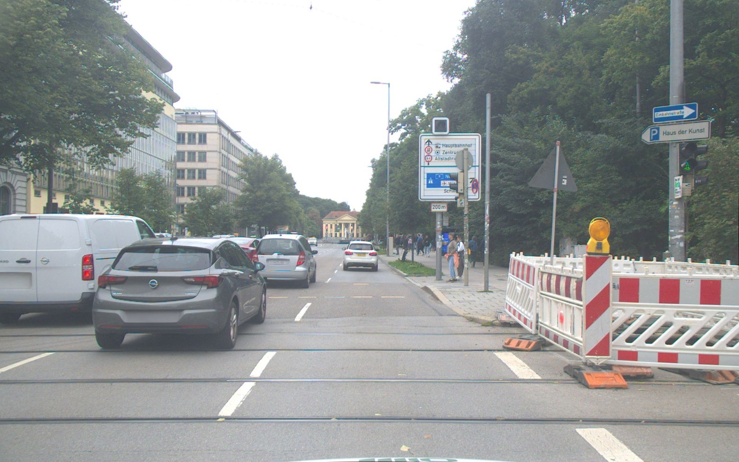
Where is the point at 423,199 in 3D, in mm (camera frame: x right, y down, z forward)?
(1795, -994, 23497)

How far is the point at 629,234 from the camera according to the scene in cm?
2449

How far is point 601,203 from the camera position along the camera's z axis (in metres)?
25.5

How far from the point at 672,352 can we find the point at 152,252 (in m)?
5.91

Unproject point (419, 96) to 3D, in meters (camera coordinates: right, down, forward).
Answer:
(1.63, -4.62, 23.02)

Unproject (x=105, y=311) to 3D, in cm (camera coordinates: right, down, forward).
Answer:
(-312, 92, 718)

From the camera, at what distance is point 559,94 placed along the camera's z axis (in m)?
30.2

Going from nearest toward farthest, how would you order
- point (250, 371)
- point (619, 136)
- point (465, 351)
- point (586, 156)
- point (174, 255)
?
point (250, 371) < point (174, 255) < point (465, 351) < point (619, 136) < point (586, 156)

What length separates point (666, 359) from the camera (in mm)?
6521

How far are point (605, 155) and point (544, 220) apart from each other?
3.58 metres

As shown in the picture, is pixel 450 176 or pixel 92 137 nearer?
pixel 450 176

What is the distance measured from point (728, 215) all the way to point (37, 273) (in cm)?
1542

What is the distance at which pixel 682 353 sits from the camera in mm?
6488

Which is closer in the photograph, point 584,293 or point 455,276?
point 584,293

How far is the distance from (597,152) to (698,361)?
2006 centimetres

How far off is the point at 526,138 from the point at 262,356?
22860 mm

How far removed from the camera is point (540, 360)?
7.49 metres

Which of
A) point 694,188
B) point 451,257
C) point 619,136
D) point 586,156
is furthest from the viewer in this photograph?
point 586,156

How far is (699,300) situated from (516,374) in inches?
80.0

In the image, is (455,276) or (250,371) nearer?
(250,371)

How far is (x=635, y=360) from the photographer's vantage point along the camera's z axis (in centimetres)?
660

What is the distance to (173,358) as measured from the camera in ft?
24.9

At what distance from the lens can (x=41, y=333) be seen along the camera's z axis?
950 centimetres
